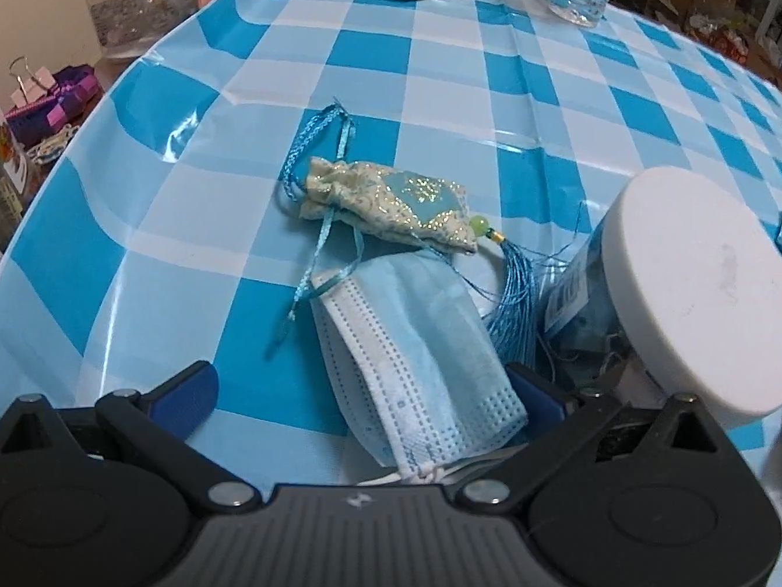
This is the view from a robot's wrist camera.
1. Based on the photo, is the face mask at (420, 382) too wide to grip with fingers that open to 70 millimetres? Answer yes or no.
no
2. For a robot that picked up the white-lidded jar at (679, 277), which way would it carry it to reach the face mask, left or right in the frame?
left
3. In the photo, compared with the face mask, is the white-lidded jar down or up?
up
